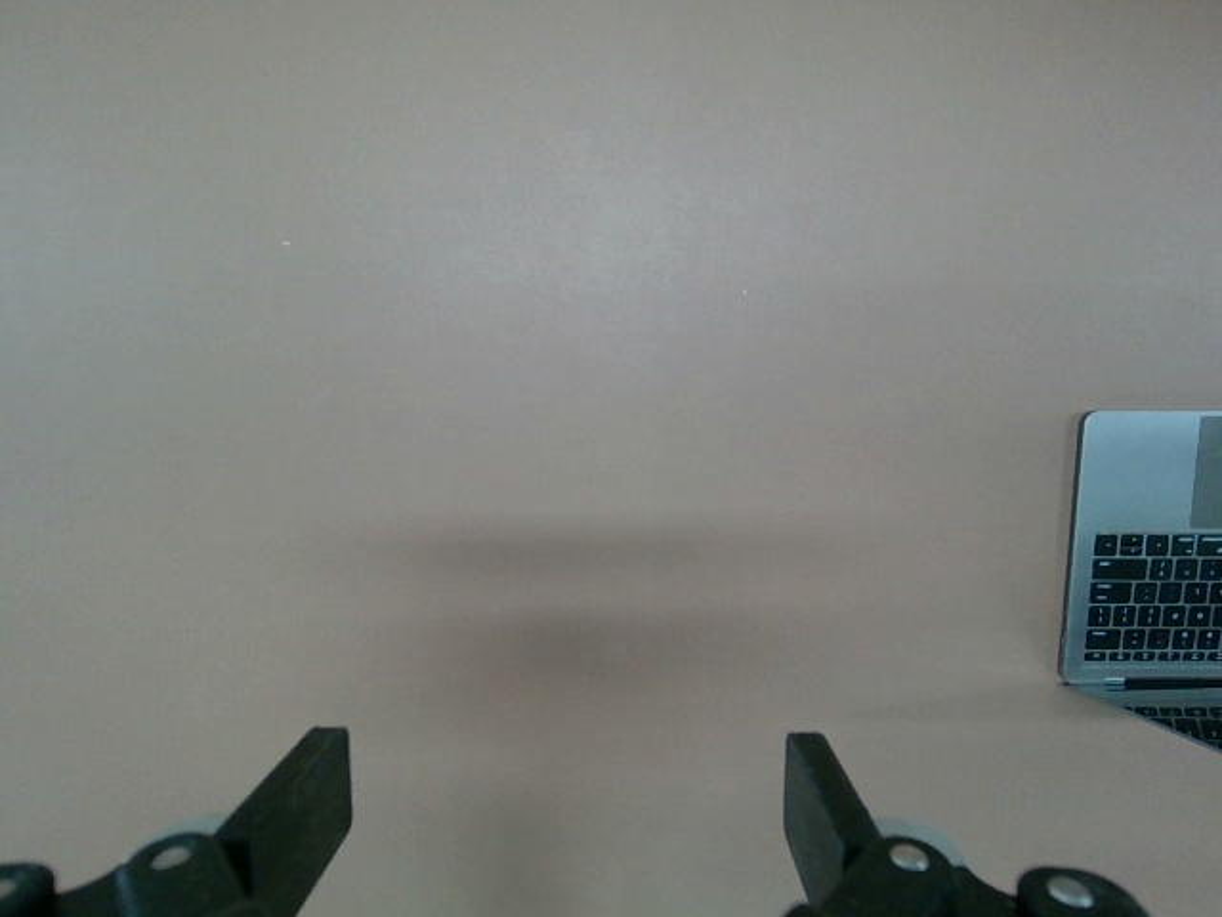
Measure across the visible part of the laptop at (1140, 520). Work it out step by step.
Physical size ≈ 23.1 cm
Endpoints: (1140, 411), (1140, 715)
Apparent size = 715 - 411 = 304 px
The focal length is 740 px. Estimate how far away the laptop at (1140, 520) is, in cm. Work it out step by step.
Distance from the camera = focal length * physical size / apparent size = 740 * 23.1 / 304 = 56.2 cm
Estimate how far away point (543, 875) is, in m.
0.59
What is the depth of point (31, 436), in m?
0.55
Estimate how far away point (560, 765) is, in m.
0.58
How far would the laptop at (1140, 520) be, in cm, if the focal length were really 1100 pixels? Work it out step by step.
Distance from the camera = focal length * physical size / apparent size = 1100 * 23.1 / 304 = 83.6 cm
